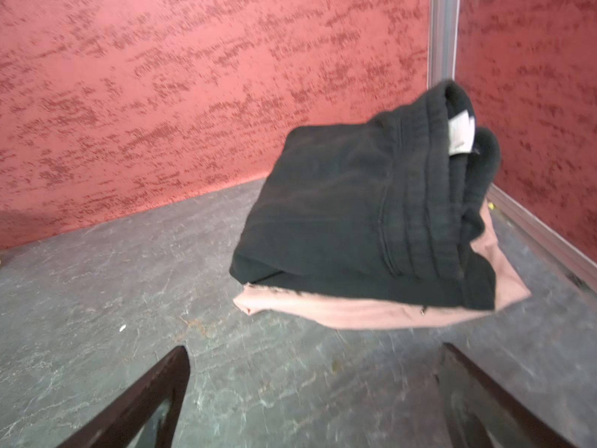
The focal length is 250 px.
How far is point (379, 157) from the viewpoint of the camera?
9.22 inches

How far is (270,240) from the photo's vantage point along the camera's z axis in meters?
0.227

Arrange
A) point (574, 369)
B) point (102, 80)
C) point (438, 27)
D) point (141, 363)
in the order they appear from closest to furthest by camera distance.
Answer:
point (574, 369), point (141, 363), point (438, 27), point (102, 80)

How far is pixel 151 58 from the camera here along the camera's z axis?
41.8cm

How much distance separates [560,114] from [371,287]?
10.74 inches

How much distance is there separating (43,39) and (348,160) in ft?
1.685

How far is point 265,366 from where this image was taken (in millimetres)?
223

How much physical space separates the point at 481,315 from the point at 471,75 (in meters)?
0.358

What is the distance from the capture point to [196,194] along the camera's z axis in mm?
568

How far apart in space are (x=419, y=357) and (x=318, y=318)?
8.7 centimetres

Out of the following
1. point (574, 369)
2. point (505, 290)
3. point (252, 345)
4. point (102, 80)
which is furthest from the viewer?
point (102, 80)

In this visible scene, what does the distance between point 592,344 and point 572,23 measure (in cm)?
26.5

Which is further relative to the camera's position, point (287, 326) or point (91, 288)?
point (91, 288)

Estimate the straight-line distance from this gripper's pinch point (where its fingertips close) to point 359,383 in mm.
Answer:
125

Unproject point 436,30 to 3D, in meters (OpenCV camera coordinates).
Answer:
(0.224, -0.293, 0.389)

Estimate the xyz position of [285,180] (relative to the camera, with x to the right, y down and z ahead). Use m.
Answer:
(-0.015, -0.050, 0.304)

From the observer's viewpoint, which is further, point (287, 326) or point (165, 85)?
point (165, 85)

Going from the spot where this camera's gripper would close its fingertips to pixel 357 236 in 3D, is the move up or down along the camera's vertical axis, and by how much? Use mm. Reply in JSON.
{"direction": "up", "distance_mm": 40}

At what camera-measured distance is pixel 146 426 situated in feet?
0.271

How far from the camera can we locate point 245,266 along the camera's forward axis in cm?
24.5

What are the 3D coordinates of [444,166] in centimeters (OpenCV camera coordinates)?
(10.8, -4.0, 18.0)

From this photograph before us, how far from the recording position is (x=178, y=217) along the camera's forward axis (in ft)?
1.577

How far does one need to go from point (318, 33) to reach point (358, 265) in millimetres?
388

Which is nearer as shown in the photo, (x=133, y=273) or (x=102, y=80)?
(x=133, y=273)

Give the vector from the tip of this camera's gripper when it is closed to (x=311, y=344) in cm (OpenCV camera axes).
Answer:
(1.0, 5.2, 13.1)

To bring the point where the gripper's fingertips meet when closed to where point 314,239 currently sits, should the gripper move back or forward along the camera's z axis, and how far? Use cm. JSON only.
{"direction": "forward", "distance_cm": 11.1}

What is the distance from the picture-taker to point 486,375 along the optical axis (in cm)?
7.5
